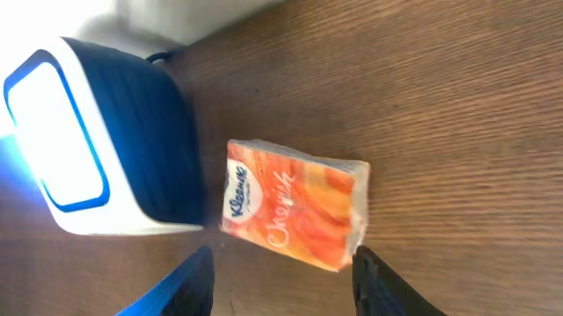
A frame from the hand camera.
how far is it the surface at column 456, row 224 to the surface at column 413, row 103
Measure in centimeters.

5.8 centimeters

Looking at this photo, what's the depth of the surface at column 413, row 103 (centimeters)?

13.6 centimeters

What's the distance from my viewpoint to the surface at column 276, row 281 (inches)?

6.7 inches

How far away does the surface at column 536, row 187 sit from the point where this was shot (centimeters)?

11.1 centimeters

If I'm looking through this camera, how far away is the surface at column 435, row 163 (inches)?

5.1 inches

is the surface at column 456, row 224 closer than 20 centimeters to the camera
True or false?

True

